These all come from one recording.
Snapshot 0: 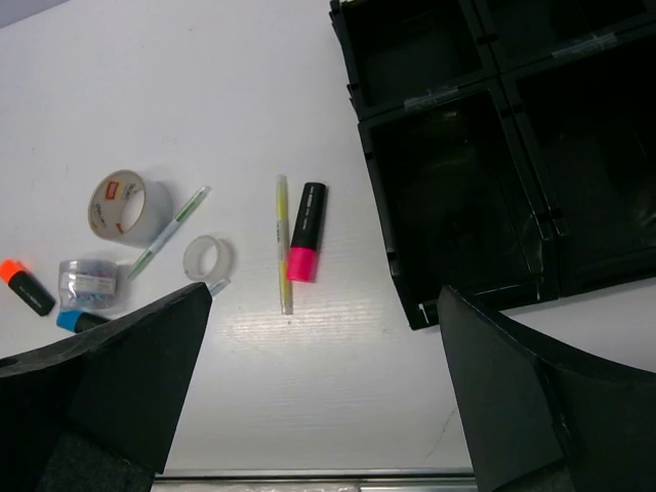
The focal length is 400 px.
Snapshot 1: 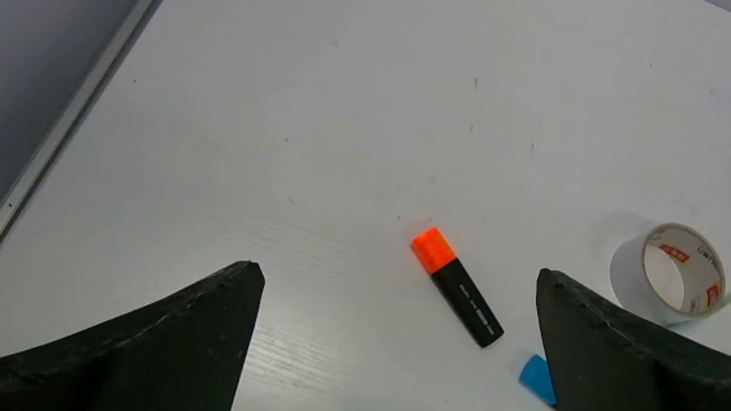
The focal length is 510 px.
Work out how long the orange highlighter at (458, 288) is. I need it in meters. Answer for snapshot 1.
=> 0.103
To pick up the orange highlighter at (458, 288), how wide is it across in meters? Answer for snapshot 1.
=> 0.026
